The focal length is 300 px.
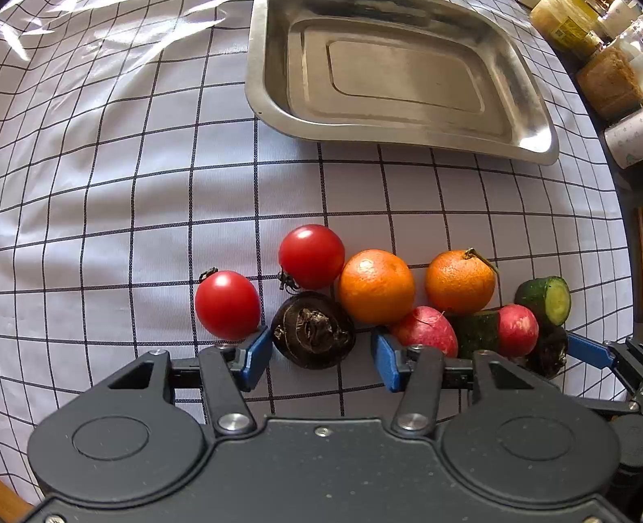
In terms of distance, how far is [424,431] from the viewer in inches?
2.21

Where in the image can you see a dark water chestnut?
[314,329]

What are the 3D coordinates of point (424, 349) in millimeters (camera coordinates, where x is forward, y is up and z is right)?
(100, -31, 36)

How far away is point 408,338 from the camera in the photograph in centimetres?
14.8

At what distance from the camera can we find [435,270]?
0.161 metres

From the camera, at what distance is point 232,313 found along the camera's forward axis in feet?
0.463

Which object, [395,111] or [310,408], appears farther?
[395,111]

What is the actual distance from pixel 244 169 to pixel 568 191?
29.7 cm

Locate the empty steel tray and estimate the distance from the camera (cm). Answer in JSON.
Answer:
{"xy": [537, 118], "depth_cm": 19.9}

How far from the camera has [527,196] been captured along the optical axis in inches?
8.27

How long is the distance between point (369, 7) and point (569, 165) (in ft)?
0.842

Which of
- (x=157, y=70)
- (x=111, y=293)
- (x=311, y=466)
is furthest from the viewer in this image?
(x=157, y=70)

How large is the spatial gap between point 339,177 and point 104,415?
0.174m

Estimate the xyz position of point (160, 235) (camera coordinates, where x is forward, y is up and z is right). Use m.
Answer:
(0.167, 0.016, -0.098)

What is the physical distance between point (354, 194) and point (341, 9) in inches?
7.28

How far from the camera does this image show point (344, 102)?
19.6 cm

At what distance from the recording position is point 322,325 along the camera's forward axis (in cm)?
14.7

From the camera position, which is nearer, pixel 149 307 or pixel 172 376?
pixel 172 376

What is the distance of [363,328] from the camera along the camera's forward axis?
17.5 centimetres
